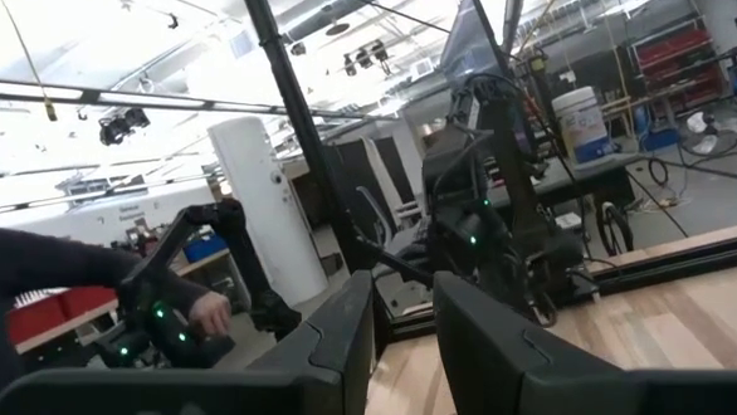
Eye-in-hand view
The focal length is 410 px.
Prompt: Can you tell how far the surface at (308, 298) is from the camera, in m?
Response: About 4.735 meters from the camera.

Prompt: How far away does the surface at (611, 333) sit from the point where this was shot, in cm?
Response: It's about 60.6 centimeters away.

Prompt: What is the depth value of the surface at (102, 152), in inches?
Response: I'd say 194.8 inches.

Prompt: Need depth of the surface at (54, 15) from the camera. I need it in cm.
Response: Estimated at 308.9 centimeters.

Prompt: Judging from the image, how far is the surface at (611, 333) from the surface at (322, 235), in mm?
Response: Approximately 4679 millimeters.

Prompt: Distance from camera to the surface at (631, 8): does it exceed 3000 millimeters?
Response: yep

